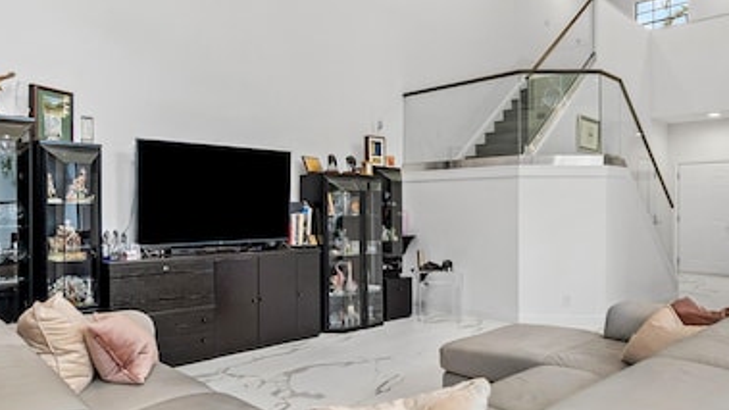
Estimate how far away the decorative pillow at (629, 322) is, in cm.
332.7
